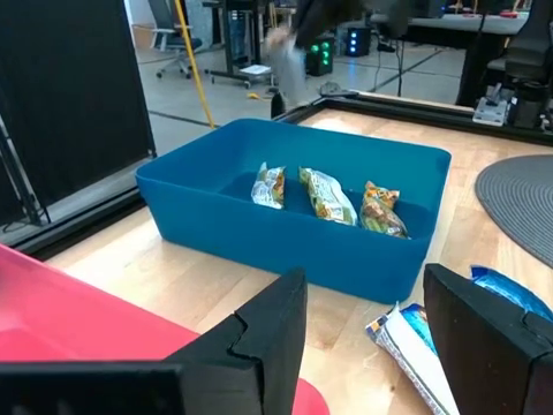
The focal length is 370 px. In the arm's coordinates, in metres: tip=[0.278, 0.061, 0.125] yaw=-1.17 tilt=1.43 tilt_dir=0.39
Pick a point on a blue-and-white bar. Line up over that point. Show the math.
Blue-and-white bar: at (414, 345)
Going straight down, the gripper lands: below the image
Gap right in the image ≈ 0.049 m
Gap up in the image ≈ 0.076 m
Image right, in the arm's axes = (cos(yaw), sin(yaw)) = (cos(-1.17), sin(-1.17)) = (0.390, -0.921)
Image up, in the arm's axes = (-sin(yaw), cos(yaw)) = (0.921, 0.390)
Move = gap right × image right + gap up × image up = 0.049 × (0.390, -0.921) + 0.076 × (0.921, 0.390) = (0.089, -0.015) m
Target = tip + move = (0.278, 0.061) + (0.089, -0.015) = (0.367, 0.046) m
Distance to move = √(0.089² + (-0.015)²) = 0.090 m
Lined up before the move (within 0.02 m)? 0.090 ≥ 0.02, so no
